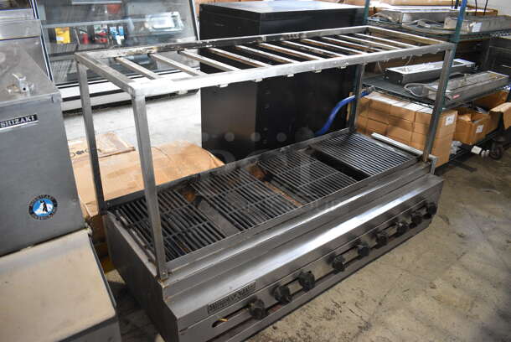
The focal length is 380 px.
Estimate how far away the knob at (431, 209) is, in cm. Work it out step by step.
Edges: (430, 202), (430, 218)
Real size ≈ 8.5 cm
Size in pixels = 218 - 202 = 16 px
Depth = focal length · real size / size in pixels = 380 · 8.5 / 16 = 201.9 cm
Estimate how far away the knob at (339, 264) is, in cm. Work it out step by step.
Edges: (338, 255), (338, 272)
Real size ≈ 7.1 cm
Size in pixels = 272 - 255 = 17 px
Depth = focal length · real size / size in pixels = 380 · 7.1 / 17 = 158.7 cm
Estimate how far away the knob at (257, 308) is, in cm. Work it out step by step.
Edges: (252, 299), (262, 318)
Real size ≈ 7.9 cm
Size in pixels = √((262 - 252)² + (318 - 299)²) = 21 px
Depth = focal length · real size / size in pixels = 380 · 7.9 / 21 = 143.0 cm
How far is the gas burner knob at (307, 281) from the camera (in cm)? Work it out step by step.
Edges: (302, 272), (311, 289)
Real size ≈ 7.7 cm
Size in pixels = √((311 - 302)² + (289 - 272)²) = 19 px
Depth = focal length · real size / size in pixels = 380 · 7.7 / 19 = 154.0 cm
